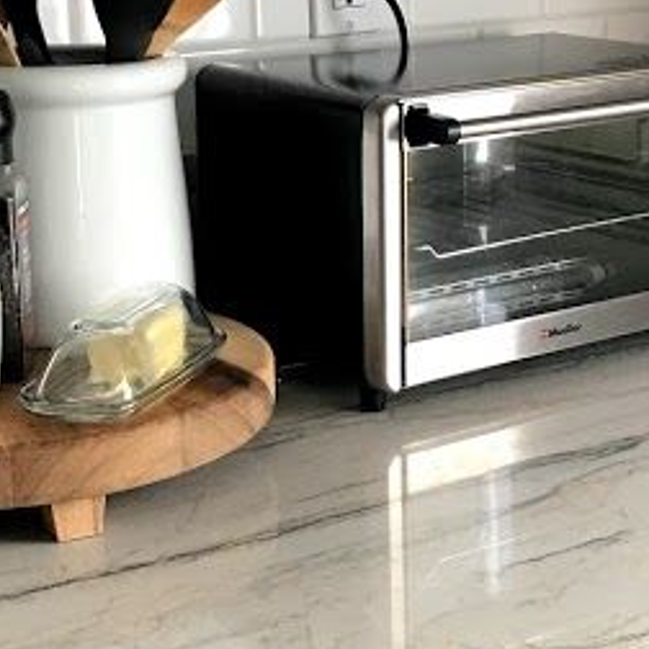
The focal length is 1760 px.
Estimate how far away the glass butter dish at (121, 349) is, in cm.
114.8
